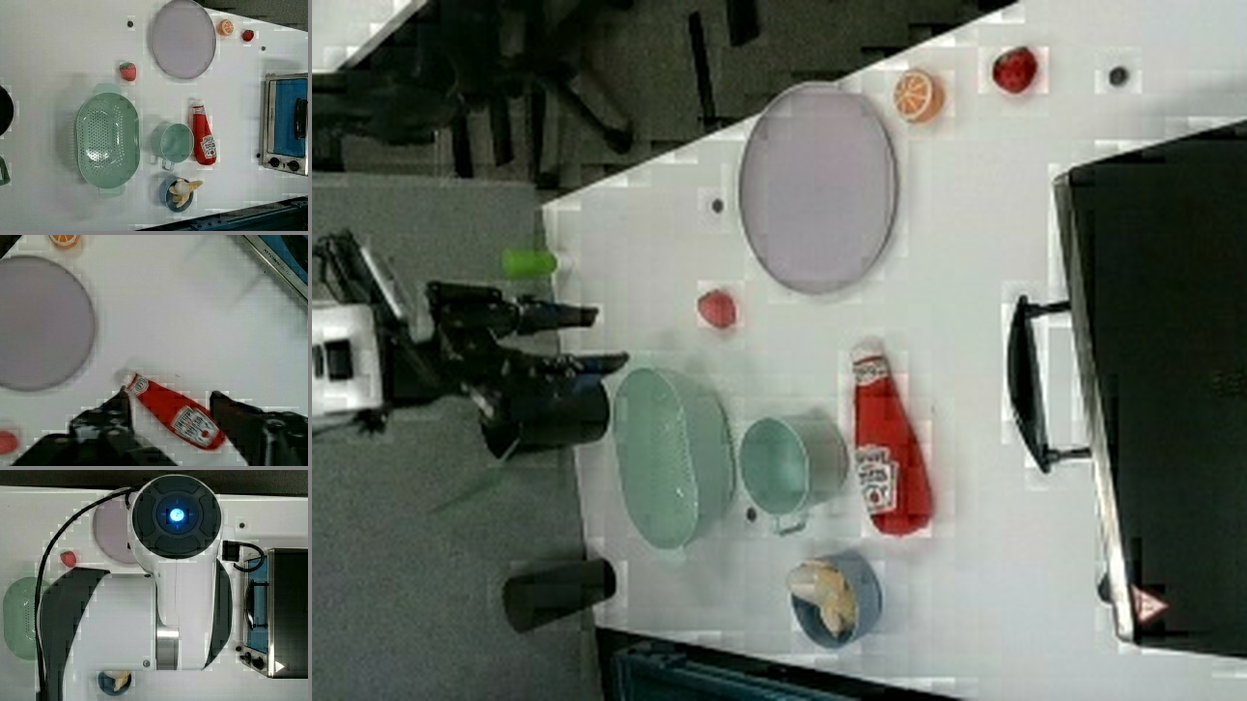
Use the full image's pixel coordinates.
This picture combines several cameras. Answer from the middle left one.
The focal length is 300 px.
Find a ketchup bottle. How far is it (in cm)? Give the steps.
Location: (174, 412)
Edge pixels: (129, 383), (223, 441)
Size in the image = sqrt((223 - 129)**2 + (441 - 383)**2) = 110 px
Actual size ~ 19.4 cm
Distance = focal length * actual size / size in the image = 300 * 19.4 / 110 = 52.9 cm
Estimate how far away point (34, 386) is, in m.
0.55
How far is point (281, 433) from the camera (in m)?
0.12
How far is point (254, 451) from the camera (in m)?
0.14
